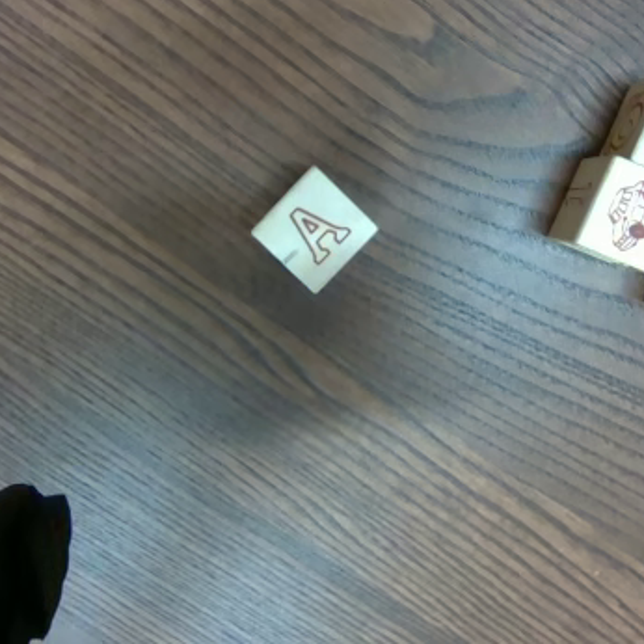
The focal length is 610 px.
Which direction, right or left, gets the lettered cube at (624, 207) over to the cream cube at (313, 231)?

left

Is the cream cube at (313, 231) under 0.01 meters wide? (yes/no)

no

